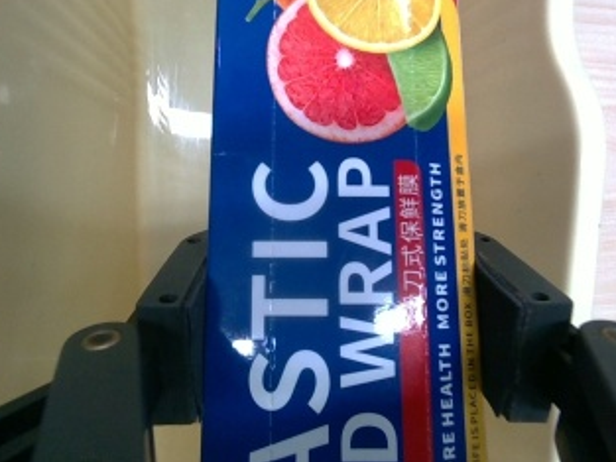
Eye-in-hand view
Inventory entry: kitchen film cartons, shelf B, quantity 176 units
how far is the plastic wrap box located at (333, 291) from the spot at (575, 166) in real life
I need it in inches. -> 3.4
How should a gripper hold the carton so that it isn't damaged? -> Grip it by its two long sides with gentle, even pressure so the cardboard isn't crushed.
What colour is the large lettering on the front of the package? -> White or pale silver
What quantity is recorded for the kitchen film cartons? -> 176 units
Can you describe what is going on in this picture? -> A dark two-fingered gripper is positioned around a printed carton, with one finger on each side. The carton shows sliced fruit and large lettering, and behind it is a smooth, shiny cream-coloured surface that looks like the inside of a bin or tray.
